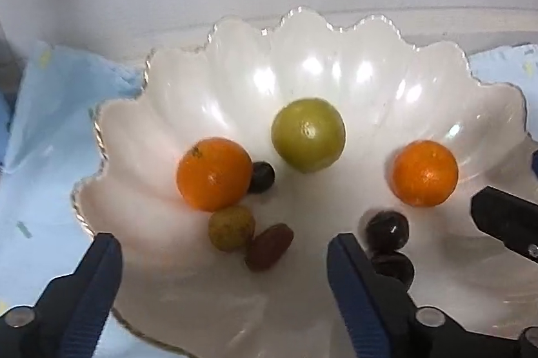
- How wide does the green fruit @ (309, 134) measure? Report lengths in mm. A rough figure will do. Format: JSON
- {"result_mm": 47}
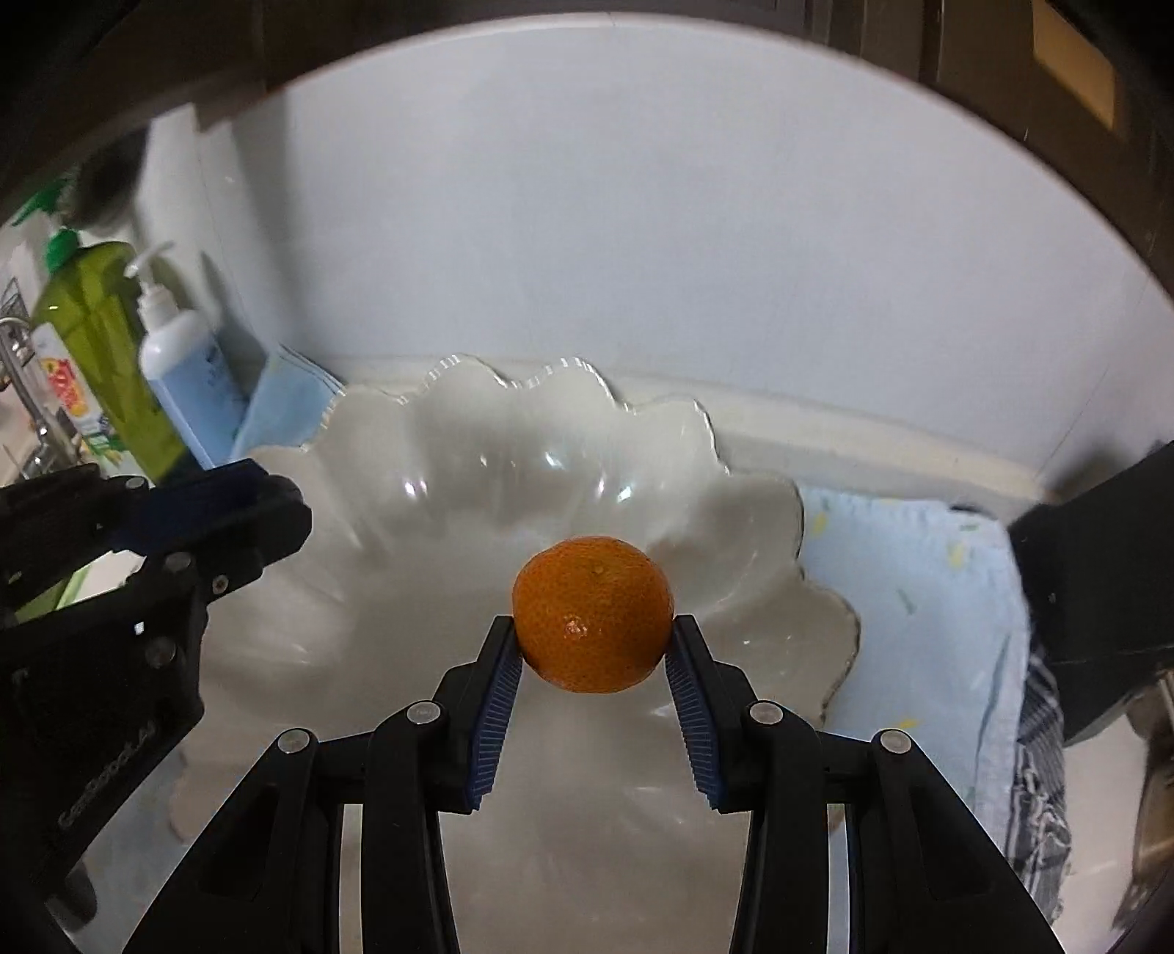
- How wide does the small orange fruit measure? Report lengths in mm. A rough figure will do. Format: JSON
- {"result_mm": 41}
